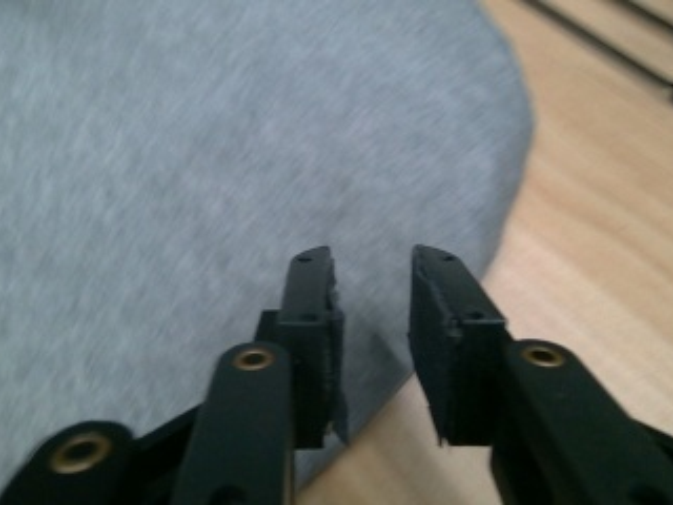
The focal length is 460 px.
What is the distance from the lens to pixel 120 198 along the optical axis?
0.454ft

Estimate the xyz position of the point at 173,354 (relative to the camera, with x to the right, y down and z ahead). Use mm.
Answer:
(-43, 27, 120)

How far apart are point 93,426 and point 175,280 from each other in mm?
72

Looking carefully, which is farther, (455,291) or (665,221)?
(665,221)

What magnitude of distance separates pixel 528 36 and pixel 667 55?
0.189 ft

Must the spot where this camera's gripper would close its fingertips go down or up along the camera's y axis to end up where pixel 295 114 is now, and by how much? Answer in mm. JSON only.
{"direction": "up", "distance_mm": 54}

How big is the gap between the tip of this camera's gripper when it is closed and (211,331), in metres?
0.044

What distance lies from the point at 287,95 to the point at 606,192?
0.374 feet

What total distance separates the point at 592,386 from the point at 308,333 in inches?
1.59

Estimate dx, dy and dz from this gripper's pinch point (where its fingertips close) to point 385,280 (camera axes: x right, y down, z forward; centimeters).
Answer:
(0.5, 0.1, 0.5)

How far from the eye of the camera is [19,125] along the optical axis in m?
0.148

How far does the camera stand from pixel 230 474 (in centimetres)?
4.8

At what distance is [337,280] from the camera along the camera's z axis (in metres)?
0.117

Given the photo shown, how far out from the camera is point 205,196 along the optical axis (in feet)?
0.462

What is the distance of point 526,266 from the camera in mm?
139

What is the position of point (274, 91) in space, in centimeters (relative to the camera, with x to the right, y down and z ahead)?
(-2.2, -5.7, 16.0)

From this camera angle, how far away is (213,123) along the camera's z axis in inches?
6.01

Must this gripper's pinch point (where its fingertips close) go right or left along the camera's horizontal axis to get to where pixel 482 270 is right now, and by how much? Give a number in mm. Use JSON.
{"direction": "right", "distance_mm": 35}

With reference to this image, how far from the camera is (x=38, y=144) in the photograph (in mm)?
145

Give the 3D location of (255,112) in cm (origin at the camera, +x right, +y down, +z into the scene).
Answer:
(-2.8, -4.8, 15.6)

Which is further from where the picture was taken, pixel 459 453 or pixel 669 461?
pixel 459 453

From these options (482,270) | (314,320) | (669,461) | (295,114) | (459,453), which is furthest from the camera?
(295,114)

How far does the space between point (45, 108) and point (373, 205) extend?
11.5 centimetres

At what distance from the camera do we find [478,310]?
0.239 ft

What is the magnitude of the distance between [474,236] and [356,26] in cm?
9.7

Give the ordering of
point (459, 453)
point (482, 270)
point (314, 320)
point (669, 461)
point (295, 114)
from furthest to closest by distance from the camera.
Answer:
point (295, 114)
point (482, 270)
point (459, 453)
point (314, 320)
point (669, 461)

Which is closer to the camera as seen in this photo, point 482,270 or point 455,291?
point 455,291
